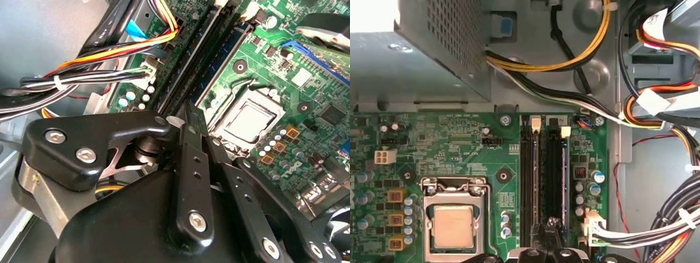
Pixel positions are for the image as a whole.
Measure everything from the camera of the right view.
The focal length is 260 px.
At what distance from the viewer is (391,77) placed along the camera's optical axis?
11.7 centimetres

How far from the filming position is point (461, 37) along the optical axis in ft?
0.402

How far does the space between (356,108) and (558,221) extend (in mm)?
182

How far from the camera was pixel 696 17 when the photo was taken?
0.455 feet

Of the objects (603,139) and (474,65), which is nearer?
(474,65)

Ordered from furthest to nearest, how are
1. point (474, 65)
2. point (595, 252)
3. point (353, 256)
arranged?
point (353, 256)
point (595, 252)
point (474, 65)

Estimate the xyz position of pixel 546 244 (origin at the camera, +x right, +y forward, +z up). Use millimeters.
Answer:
(10, 121, -53)

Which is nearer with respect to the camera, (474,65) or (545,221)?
(474,65)

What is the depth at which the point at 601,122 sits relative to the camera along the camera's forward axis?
0.659 feet

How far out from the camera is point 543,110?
0.695 ft

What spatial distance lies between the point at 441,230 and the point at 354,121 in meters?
0.109

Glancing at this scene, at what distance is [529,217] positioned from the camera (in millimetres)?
191

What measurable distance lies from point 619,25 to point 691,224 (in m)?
0.152

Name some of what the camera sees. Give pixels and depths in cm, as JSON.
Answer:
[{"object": "green motherboard", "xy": [482, 189], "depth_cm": 20.0}, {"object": "silver processor", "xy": [452, 224], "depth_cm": 19.7}]

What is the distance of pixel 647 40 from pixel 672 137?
100 millimetres

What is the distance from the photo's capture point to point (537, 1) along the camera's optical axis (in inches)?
8.42

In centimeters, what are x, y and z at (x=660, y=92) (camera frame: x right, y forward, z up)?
(8.1, 15.4, 2.3)

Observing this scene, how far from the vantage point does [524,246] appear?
0.197m
